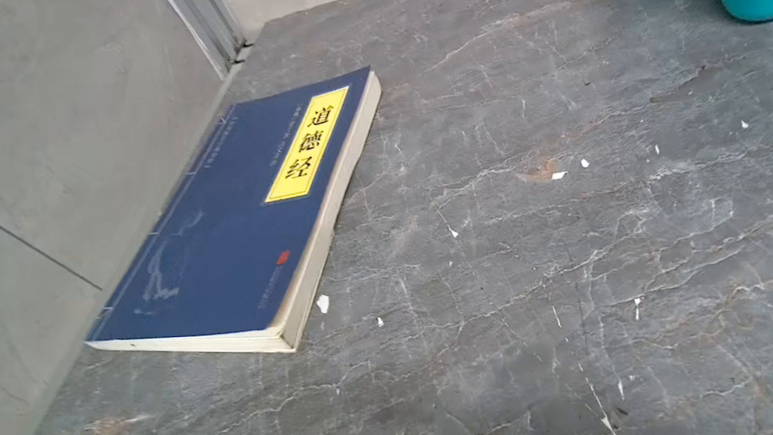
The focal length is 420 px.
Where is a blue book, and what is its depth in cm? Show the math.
Position in the image: (242, 227)
Endpoints: (185, 351), (358, 69)
Span in pixels = sqrt((358 - 185)^2 + (351 - 69)^2) = 331 px
Physical span ≈ 20.3 cm
Depth = focal length * physical span / span in pixels = 420 * 20.3 / 331 = 25.8 cm
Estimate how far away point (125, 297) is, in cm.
23.8
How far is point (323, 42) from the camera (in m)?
0.390
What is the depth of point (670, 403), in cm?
13.9
